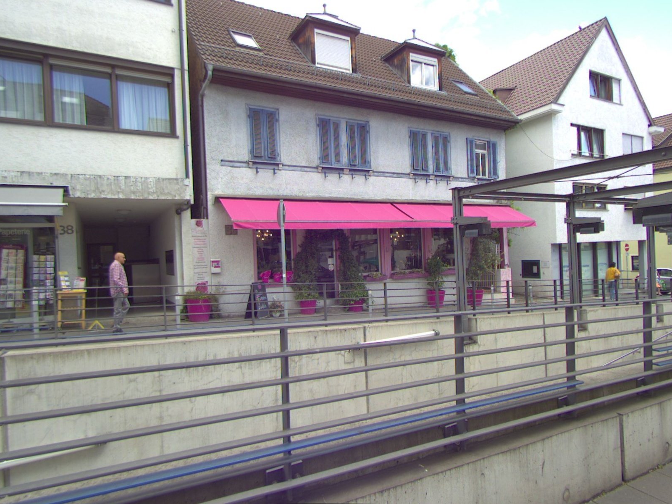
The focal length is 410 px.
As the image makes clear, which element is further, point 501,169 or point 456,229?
point 501,169

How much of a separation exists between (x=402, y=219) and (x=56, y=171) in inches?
365

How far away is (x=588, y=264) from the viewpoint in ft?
69.4

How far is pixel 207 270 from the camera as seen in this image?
11489 millimetres

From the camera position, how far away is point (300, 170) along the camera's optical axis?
1292 centimetres

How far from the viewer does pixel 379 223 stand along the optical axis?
1271cm

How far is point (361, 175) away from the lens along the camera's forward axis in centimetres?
1413

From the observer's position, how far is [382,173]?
14.5 metres

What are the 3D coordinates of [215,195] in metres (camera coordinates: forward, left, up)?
(11.40, 3.35, 1.52)

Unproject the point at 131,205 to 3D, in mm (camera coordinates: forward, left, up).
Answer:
(11637, 5813, 1276)

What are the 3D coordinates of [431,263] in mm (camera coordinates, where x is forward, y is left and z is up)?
(15045, -3458, -410)

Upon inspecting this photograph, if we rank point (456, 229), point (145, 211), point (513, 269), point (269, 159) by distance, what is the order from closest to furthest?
point (456, 229) → point (269, 159) → point (145, 211) → point (513, 269)

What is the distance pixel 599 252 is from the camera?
71.1 ft

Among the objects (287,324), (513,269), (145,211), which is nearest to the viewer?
(287,324)

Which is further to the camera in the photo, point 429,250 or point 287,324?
point 429,250

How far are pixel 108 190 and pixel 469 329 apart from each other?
27.0ft

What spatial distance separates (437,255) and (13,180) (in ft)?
40.7

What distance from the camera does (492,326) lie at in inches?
261

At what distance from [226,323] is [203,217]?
3076 millimetres

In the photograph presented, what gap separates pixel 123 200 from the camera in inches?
419

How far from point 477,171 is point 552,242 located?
5.59m

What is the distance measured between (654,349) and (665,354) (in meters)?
0.74

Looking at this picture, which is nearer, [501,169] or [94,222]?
[94,222]
